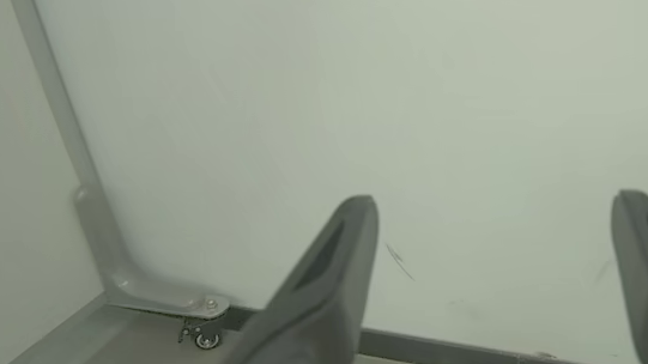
Input: Is the surface at x=44, y=230 further back in the scene than the surface at x=613, y=16? Write 1 for yes and 0 for no.
Output: 1
Input: For this image, is the camera closer to the surface at x=557, y=76 or not, when compared with the surface at x=261, y=248? Write 1 for yes and 0 for no.
Output: 1
Input: The surface at x=328, y=14 is less than 430 millimeters from camera, true? Write 1 for yes and 0 for no.
Output: 0
Input: I want to know how far the surface at x=557, y=76 is from the surface at x=613, y=16. [mm] Answer in a sentence.
Output: The real-world distance between the surface at x=557, y=76 and the surface at x=613, y=16 is approximately 78 millimeters.
Input: Tell me the distance from the viewpoint to the surface at x=462, y=254. [mm] Answer in a sentence.
Output: The range from the camera to the surface at x=462, y=254 is 731 millimeters.
